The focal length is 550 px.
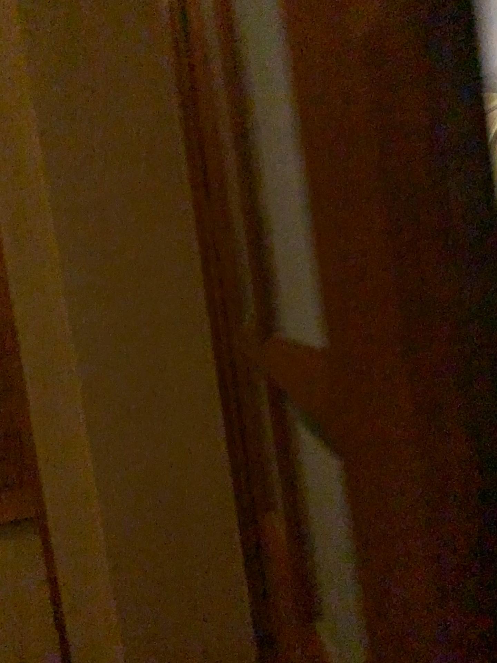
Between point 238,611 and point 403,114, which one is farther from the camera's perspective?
point 238,611

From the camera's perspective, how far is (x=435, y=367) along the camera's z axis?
9.8 inches

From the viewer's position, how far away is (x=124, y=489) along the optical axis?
1375 millimetres

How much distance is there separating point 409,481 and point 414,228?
0.11 meters

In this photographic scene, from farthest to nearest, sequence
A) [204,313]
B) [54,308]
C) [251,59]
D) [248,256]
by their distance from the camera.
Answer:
[54,308], [204,313], [248,256], [251,59]

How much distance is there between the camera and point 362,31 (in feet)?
0.66

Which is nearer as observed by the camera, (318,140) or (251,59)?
(318,140)

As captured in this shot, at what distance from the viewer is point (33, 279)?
1470 millimetres

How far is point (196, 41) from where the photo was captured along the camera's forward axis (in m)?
1.03

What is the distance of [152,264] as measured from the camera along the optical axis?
1.35 m

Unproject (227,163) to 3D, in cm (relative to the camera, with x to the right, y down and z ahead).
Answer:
(-3, -26, 90)

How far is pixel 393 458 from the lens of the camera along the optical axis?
0.73 feet

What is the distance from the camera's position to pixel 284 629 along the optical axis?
1246mm

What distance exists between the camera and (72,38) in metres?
1.31

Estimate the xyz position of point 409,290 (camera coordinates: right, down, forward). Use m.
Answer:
(0.07, -0.02, 0.25)

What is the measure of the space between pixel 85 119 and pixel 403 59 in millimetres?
1240

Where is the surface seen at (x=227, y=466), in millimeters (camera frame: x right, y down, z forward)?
(-43, 314, 1223)

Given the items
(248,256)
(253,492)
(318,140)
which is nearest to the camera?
(318,140)

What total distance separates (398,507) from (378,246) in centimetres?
11

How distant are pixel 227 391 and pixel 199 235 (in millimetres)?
327

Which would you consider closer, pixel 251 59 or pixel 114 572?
pixel 251 59

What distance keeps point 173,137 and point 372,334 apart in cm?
119

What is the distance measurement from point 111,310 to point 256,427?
1.61 ft
